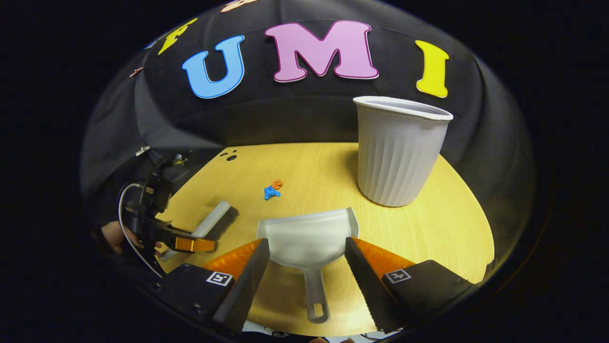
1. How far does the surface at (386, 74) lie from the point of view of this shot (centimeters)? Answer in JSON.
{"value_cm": 38.2}
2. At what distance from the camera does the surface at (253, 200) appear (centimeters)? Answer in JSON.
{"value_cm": 38.9}
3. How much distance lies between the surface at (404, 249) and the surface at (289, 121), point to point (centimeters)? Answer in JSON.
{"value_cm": 61.3}
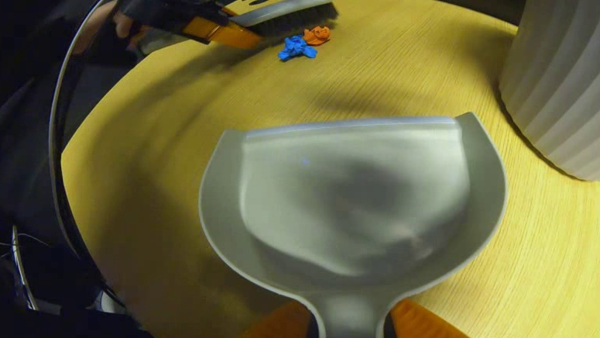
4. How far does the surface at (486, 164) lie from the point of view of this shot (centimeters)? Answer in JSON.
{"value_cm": 12.0}
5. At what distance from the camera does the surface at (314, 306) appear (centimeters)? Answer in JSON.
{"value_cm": 10.2}
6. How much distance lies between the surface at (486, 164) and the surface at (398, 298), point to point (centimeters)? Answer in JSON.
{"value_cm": 10.5}
